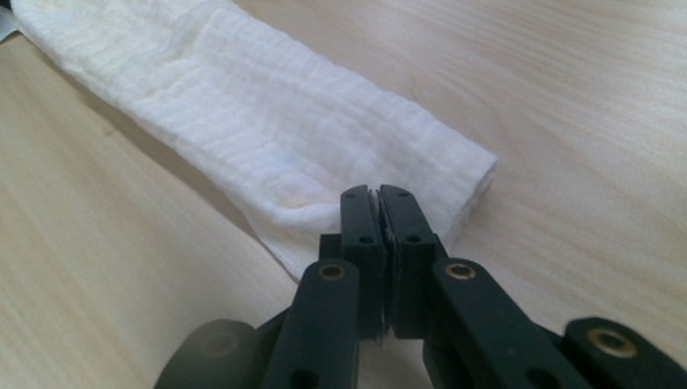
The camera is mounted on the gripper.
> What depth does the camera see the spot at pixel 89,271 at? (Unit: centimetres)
around 11.8 centimetres
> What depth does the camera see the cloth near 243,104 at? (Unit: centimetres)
around 14.5 centimetres
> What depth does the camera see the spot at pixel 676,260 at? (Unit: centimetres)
around 10.8 centimetres
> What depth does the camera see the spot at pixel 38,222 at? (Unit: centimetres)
around 12.9 centimetres
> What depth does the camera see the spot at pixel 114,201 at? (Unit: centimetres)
around 13.1 centimetres
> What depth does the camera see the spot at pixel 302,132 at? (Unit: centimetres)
around 12.9 centimetres
